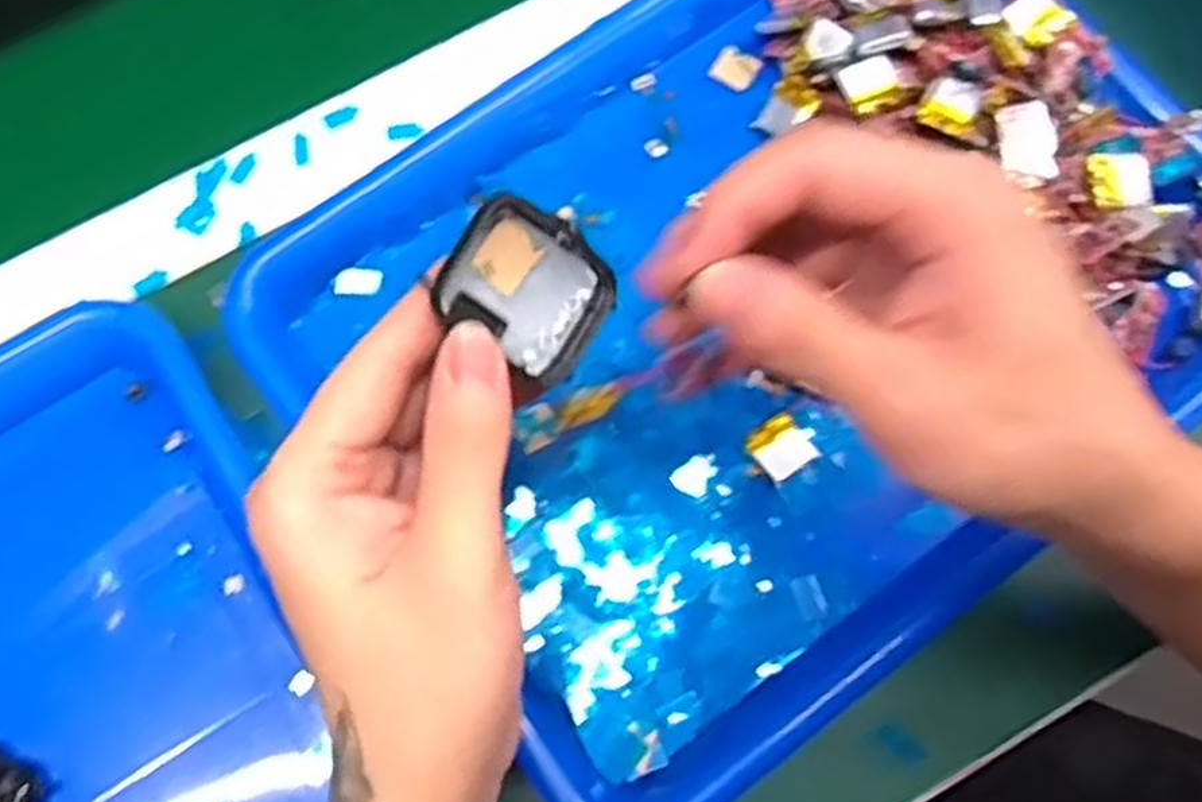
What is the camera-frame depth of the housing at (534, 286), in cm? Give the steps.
Edge pixels: (465, 229), (583, 353)
Physical span parallel to the image plane ≈ 4.4 cm
Span in the image = sqrt((583 - 465)^2 + (353 - 229)^2) = 171 px
Focal length ≈ 1030 px
Distance from the camera = focal length * physical span / span in the image = 1030 * 4.4 / 171 = 26.5 cm
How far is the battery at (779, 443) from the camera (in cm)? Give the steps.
Edge pixels: (760, 470), (812, 432)
Physical span parallel to the image plane ≈ 2.3 cm
Span in the image = sqrt((812 - 760)^2 + (470 - 432)^2) = 64 px
Distance from the camera = focal length * physical span / span in the image = 1030 * 2.3 / 64 = 37.0 cm
